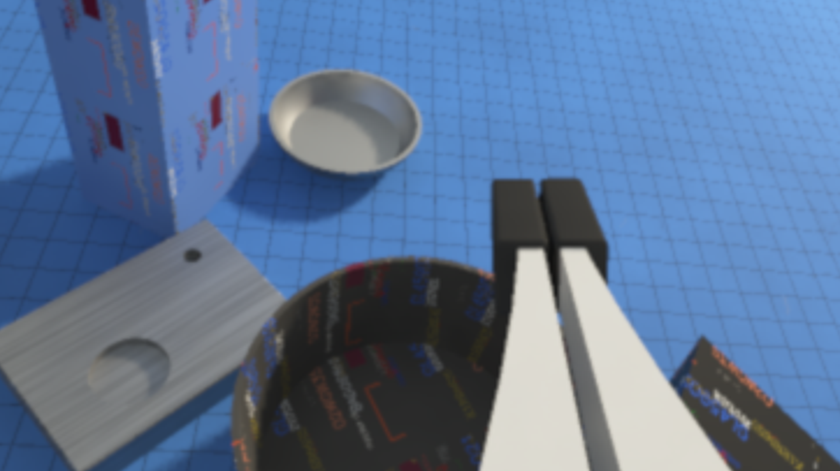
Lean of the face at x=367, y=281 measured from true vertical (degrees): 4
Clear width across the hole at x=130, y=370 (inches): 0.9
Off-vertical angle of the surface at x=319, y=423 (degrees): 90
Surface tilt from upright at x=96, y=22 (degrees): 0
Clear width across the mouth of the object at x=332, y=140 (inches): 2.5
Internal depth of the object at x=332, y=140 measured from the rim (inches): 0.5
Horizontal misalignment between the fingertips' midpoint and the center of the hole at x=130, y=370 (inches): 4.1
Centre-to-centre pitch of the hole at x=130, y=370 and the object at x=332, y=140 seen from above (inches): 5.6
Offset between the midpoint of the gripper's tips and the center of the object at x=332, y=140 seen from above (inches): 6.8
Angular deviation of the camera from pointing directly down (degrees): 40
